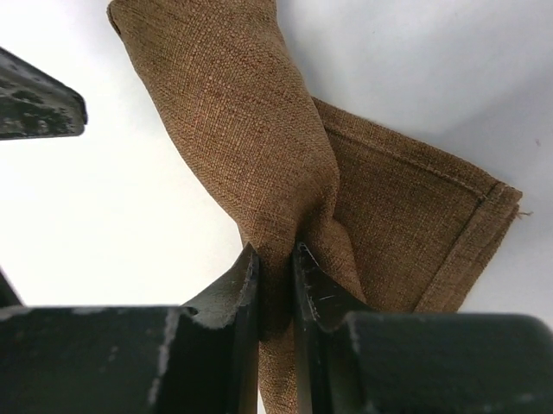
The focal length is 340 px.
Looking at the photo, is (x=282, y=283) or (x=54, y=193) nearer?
(x=282, y=283)

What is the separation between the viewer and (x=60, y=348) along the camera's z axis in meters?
0.033

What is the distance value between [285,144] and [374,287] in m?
0.081

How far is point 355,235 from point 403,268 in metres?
0.027

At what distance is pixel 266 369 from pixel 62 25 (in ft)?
0.685

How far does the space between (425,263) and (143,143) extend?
159 millimetres

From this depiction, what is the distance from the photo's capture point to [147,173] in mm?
192

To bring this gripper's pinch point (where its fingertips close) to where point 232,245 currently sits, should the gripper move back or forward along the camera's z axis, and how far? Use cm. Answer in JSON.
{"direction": "forward", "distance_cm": 3.7}

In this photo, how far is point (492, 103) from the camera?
13.9 centimetres

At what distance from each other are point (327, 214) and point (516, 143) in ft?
0.277

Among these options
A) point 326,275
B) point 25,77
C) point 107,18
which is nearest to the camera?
point 25,77

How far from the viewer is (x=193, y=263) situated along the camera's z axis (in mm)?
195

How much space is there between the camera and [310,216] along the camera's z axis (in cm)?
14.2

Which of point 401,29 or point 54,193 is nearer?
point 401,29

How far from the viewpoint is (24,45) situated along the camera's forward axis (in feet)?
0.637

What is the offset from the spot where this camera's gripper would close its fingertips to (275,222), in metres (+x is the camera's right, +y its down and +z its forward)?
(0.001, -0.011, -0.018)

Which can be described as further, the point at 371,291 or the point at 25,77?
the point at 371,291

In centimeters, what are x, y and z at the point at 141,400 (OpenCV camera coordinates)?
(-1.2, 1.7, 3.0)

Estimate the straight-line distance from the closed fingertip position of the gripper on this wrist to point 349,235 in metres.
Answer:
0.036

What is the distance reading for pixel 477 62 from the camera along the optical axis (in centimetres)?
13.8

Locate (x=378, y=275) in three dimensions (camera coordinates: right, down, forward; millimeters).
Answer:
(47, 32, 158)

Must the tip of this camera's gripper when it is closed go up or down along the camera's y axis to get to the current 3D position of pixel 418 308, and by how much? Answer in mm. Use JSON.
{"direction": "down", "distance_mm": 29}

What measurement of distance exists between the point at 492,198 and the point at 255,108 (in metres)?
0.101

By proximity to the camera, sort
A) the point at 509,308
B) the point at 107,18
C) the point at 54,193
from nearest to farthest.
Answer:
the point at 509,308
the point at 107,18
the point at 54,193

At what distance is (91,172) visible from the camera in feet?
0.658

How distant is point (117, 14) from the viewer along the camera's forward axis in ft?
0.433

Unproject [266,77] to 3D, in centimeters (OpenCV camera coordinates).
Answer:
(-0.4, -5.0, 12.8)
